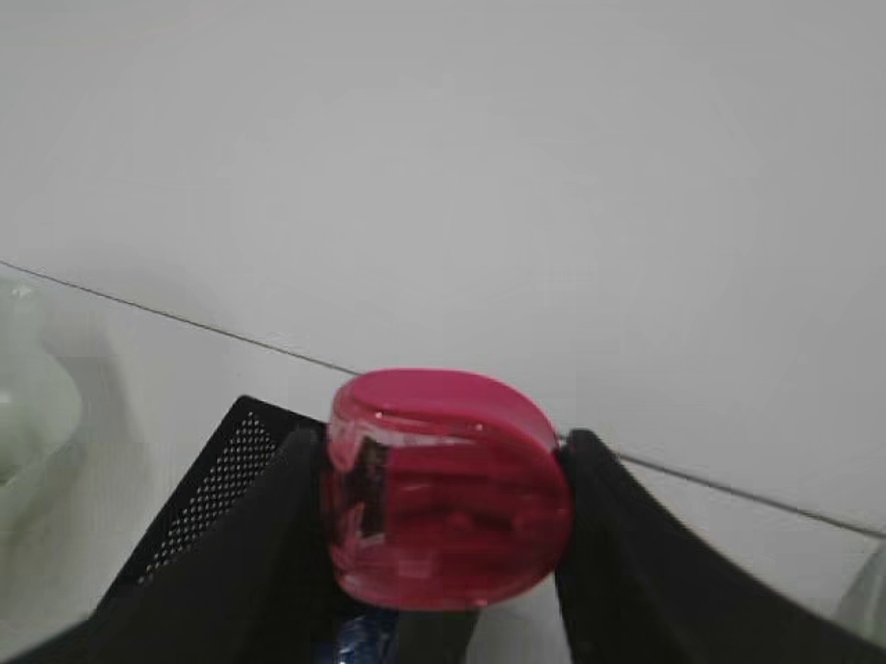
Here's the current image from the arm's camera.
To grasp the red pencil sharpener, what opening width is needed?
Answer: About 1.4 inches across.
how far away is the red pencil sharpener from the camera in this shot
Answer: The camera is 4.1 inches from the red pencil sharpener.
